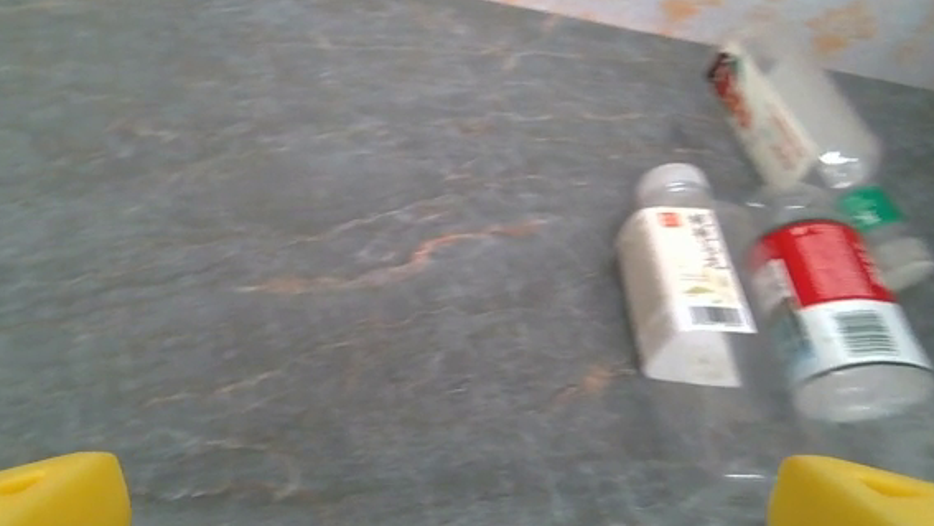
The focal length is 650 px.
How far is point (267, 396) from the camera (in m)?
0.290
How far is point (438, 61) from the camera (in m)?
0.471
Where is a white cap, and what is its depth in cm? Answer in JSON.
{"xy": [669, 175], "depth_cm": 37.6}
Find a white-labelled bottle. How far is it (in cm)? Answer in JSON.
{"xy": [798, 126], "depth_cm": 41.8}
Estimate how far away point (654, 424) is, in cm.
32.0
